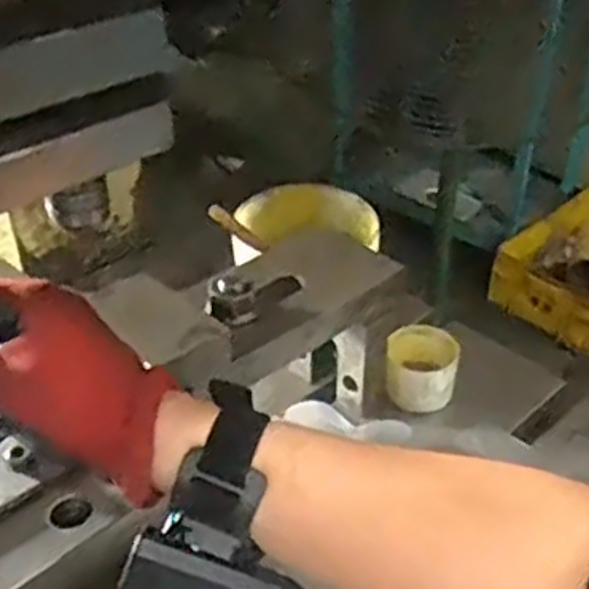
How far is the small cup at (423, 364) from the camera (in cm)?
83.3
